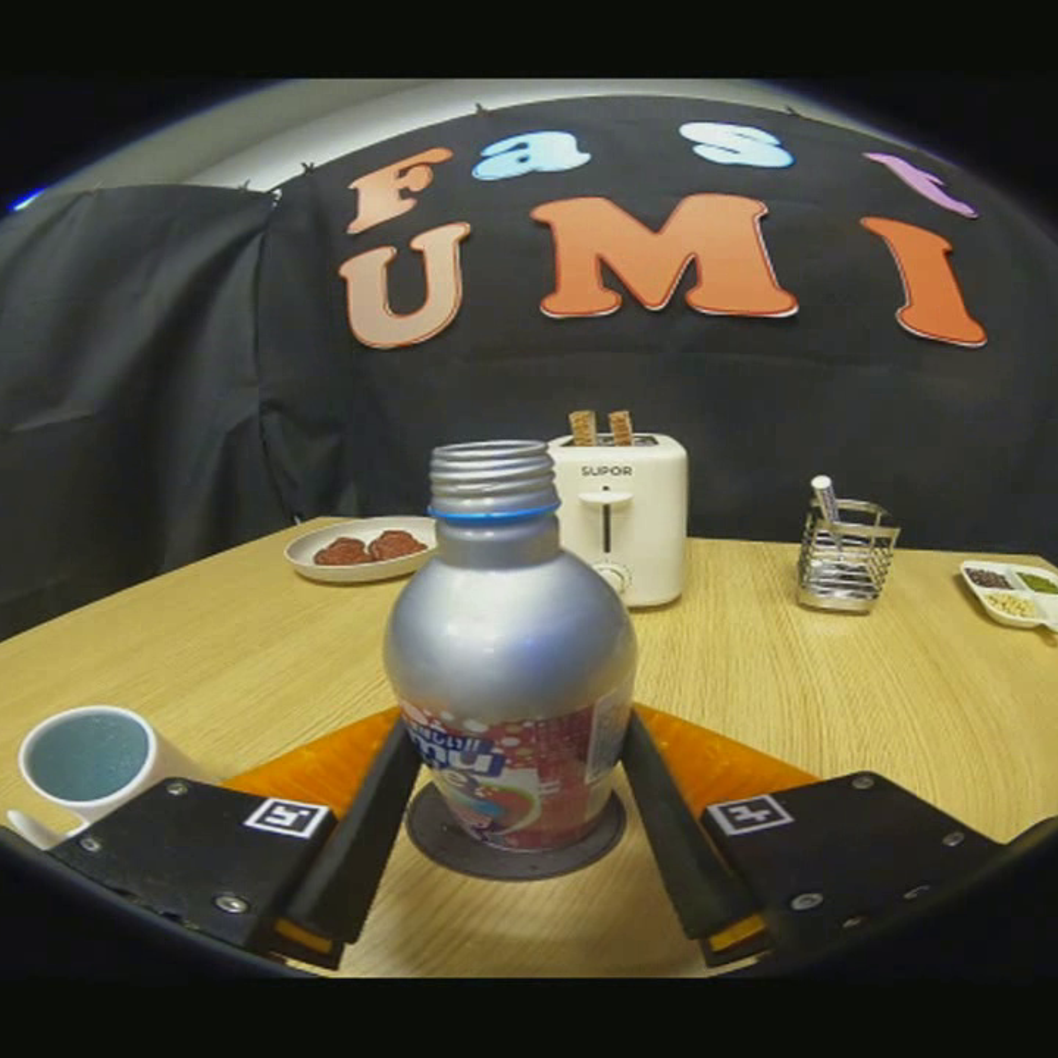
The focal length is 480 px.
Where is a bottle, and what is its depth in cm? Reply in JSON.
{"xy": [510, 647], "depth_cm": 10.2}
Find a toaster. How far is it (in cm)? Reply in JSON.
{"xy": [626, 515], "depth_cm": 38.8}
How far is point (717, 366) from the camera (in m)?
0.584
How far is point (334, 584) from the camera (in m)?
0.517
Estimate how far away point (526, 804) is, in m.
0.120
